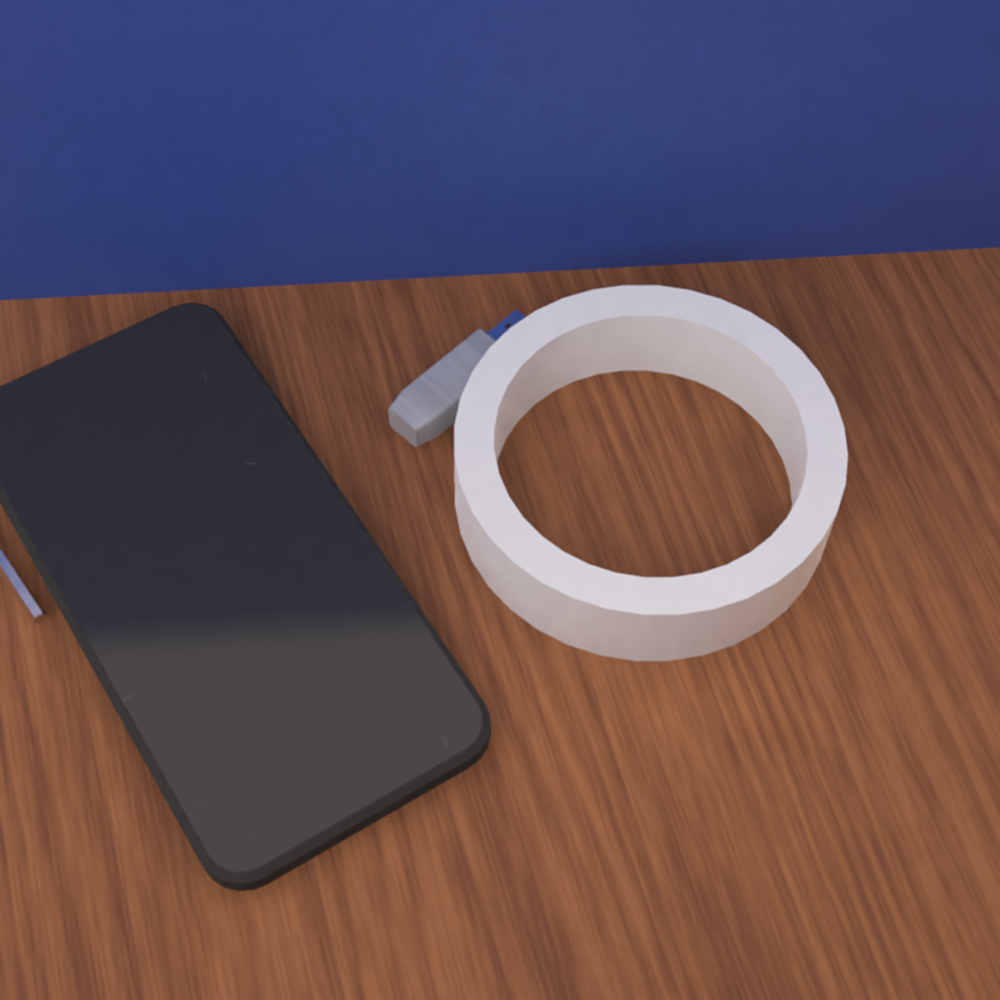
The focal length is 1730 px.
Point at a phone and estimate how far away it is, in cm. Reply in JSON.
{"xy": [229, 597], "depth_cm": 41.3}
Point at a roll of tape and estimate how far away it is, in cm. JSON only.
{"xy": [680, 349], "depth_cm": 44.8}
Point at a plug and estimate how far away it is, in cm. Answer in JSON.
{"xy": [442, 387], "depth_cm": 44.2}
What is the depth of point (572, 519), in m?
0.435
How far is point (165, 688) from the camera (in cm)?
40.0
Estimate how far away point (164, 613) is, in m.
0.410
